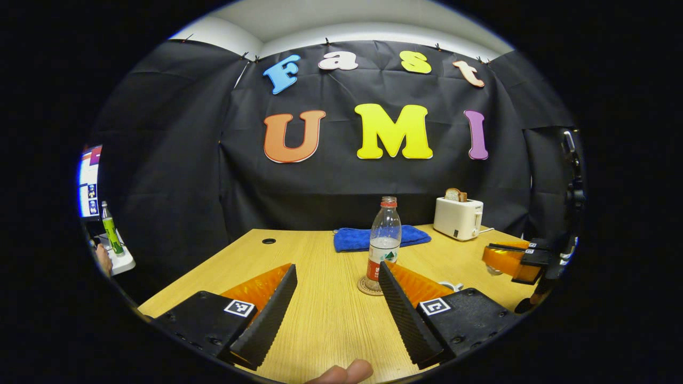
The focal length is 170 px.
<question>the depth at the white toaster at column 458, row 217? Report lengths in inches.</question>
<answer>Around 19.8 inches.</answer>
<question>So how far away from us is point column 457, row 152 in this picture? Report lengths in inches.</question>
<answer>Around 24.7 inches.</answer>
<question>How much farther into the scene does point column 311, row 145 lie than the round coaster at column 366, row 288? Report lengths in inches.</question>
<answer>Around 15.3 inches.</answer>
<question>Estimate depth: the wooden table at column 331, row 320. Report lengths in inches.</question>
<answer>Around 8.0 inches.</answer>
<question>Guess how far point column 247, row 113 is from the lens. Report lengths in inches.</question>
<answer>Around 27.0 inches.</answer>
<question>What's the spatial distance between the wooden table at column 331, row 320 and the round coaster at column 366, row 288? Report lengths in inches.</question>
<answer>Around 4.5 inches.</answer>
